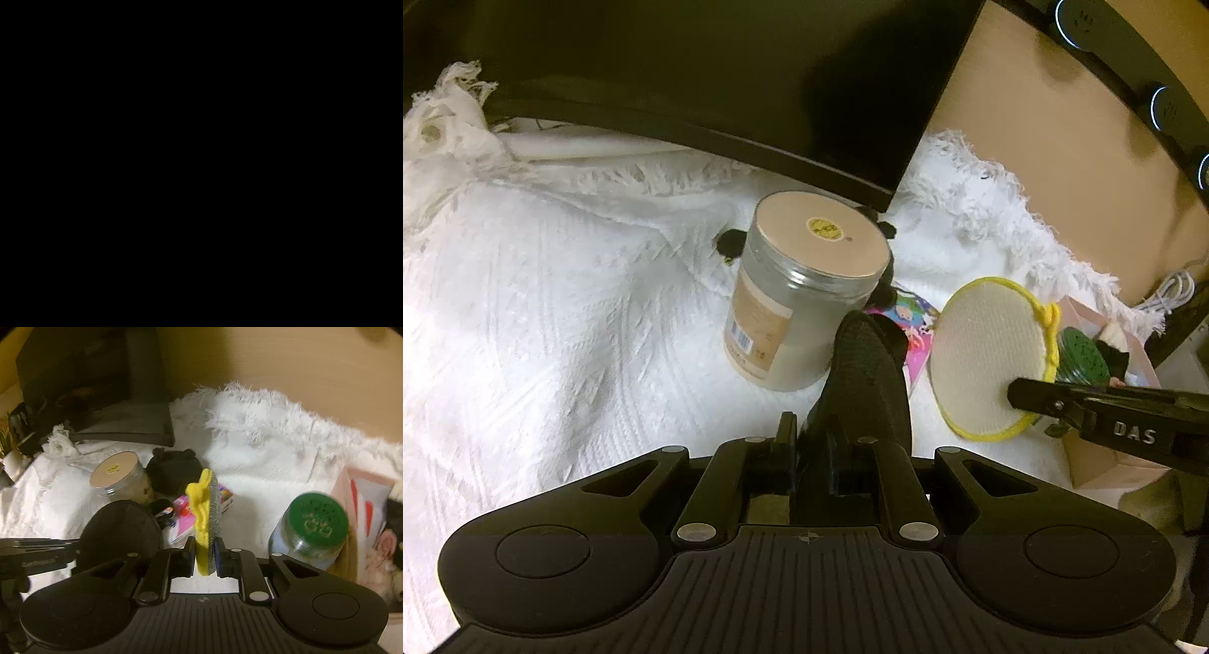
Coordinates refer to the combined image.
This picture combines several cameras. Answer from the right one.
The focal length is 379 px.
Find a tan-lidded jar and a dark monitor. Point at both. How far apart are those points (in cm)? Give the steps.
Tan-lidded jar: pixel (801, 292), depth: about 17.4 cm
Dark monitor: pixel (706, 76), depth: about 19.3 cm
Offset in the image plane: about 15.9 cm
Depth offset = 19.3 - 17.4 = 1.9 cm
Straight-line distance = sqrt(offset in the image plane^2 + depth offset^2) = sqrt(15.9^2 + 1.9^2) = 16.0 cm
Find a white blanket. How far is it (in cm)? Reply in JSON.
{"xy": [555, 312], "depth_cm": 17.0}
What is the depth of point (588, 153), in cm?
24.5
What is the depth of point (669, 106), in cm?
20.9
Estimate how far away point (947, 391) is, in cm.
26.1
